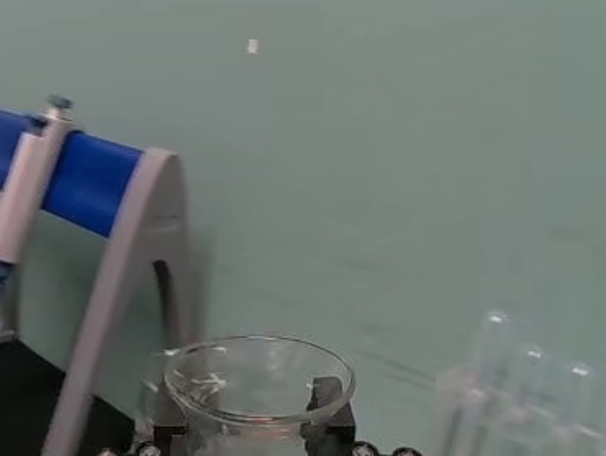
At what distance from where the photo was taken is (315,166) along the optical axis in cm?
48.1

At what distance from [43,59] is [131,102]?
152 millimetres

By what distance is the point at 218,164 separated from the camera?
533 mm

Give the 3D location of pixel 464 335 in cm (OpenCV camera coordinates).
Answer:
(10.1, 6.8, 42.9)

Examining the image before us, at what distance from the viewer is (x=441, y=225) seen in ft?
1.417

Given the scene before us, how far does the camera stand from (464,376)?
16.68 inches

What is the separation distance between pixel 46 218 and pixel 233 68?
295mm

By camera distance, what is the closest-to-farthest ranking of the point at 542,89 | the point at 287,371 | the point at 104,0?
the point at 287,371, the point at 542,89, the point at 104,0

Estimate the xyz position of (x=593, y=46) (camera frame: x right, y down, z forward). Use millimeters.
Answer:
(161, -101, 376)

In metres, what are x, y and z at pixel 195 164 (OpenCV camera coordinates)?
(-0.092, -0.054, 0.547)

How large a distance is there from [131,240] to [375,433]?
0.718 ft

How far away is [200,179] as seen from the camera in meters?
0.545

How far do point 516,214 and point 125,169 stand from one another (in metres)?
0.265

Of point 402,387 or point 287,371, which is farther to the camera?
point 402,387

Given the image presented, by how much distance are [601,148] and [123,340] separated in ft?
1.440

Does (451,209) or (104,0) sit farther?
(104,0)

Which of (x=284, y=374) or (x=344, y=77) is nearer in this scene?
(x=284, y=374)

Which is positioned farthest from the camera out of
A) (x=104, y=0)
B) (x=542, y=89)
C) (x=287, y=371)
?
(x=104, y=0)

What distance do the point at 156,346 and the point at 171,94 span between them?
231 mm

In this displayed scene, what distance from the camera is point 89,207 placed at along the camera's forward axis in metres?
0.469

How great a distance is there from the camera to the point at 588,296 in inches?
15.24

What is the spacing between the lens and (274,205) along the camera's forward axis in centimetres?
50.5

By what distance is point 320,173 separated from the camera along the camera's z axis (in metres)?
0.480
